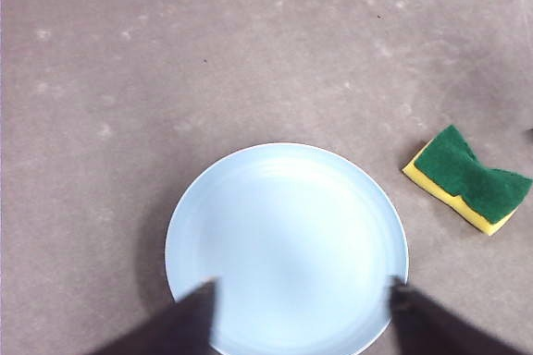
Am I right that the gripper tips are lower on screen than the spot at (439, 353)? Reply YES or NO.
NO.
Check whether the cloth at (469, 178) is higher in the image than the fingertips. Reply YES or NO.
YES.
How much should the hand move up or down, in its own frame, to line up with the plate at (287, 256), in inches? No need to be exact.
Go 4 inches down.
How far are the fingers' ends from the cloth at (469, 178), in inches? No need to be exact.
Looks like 12 inches.
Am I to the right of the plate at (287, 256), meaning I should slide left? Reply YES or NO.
YES.
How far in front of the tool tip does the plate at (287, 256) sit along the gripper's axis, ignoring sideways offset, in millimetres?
Around 212 millimetres forward.
